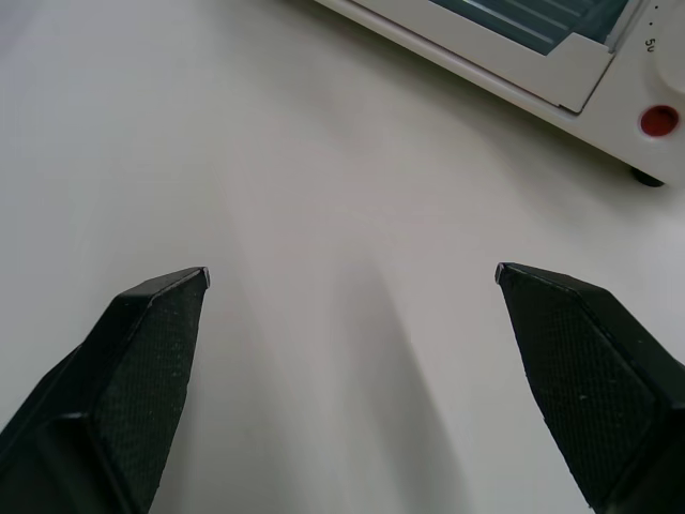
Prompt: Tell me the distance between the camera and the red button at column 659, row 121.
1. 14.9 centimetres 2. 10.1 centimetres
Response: 1.

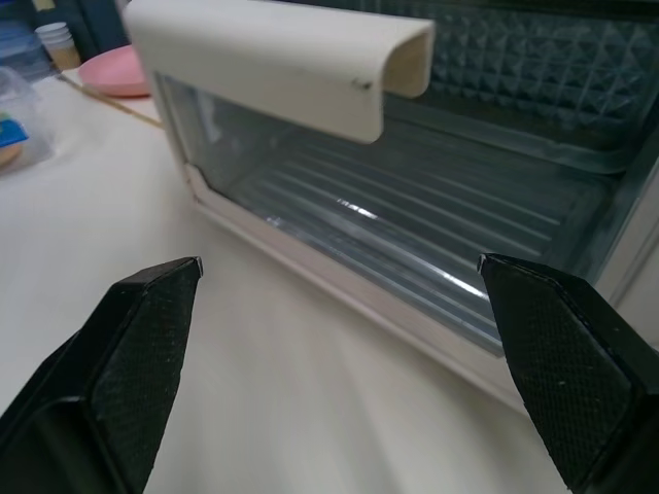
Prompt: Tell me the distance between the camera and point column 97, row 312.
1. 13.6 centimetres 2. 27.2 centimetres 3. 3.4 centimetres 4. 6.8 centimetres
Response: 4.

